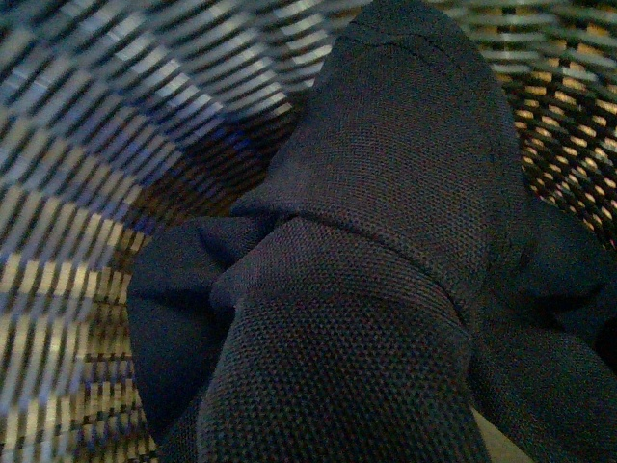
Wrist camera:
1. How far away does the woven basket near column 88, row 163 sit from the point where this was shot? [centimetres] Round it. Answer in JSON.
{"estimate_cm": 20}
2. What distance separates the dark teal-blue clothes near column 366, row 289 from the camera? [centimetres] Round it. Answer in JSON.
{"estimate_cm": 6}
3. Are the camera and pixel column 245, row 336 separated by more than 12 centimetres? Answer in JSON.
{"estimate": false}
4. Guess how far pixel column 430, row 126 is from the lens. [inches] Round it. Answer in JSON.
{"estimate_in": 3}
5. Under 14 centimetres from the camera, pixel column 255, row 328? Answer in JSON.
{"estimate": true}
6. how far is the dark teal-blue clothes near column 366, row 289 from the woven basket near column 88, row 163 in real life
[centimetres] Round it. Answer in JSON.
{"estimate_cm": 19}
